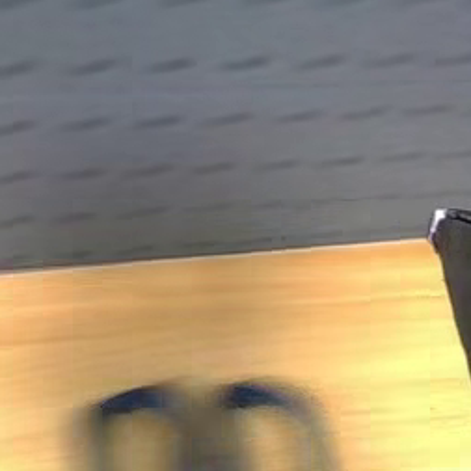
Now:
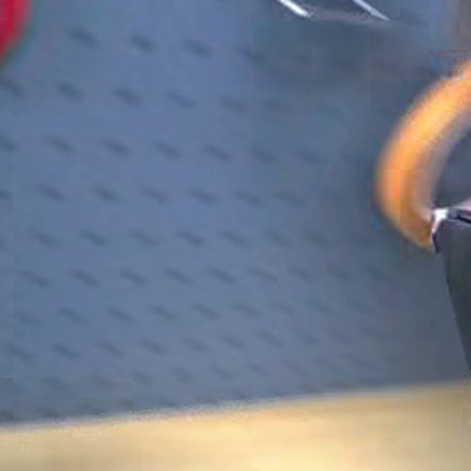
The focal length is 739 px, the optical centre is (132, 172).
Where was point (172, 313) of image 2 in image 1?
[303, 124]
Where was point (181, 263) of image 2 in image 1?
[321, 47]
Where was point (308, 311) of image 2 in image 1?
out of view
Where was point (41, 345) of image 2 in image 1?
[109, 169]
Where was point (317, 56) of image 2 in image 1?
out of view
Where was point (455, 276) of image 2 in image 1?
on the gripper
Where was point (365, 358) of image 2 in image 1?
out of view
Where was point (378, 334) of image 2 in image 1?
out of view
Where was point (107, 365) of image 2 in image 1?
[206, 196]
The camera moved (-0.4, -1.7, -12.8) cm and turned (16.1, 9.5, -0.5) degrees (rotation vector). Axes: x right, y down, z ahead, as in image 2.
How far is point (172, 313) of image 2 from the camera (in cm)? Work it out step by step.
In image 1: (303, 124)
Lens distortion: small
Without the rotation = (303, 124) rotated by (-16.1, -9.5, 0.5) degrees = (179, 334)
Shift in y = 334 − 313 = 21 px
Pixels from centre = 334 − 172 = 162 px
Depth = (focal length × move down − pixels from centre × move ahead) / shift = (739 × (-1.7) − 162 × (-12.8)) / 21 = (-1256.3 − (-2073.6)) / 21 = 817.3 / 21 = 38.9 cm
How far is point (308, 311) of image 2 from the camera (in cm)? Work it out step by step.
In image 1: out of view, so can't triangulate
Depth ≈ 41.1 cm
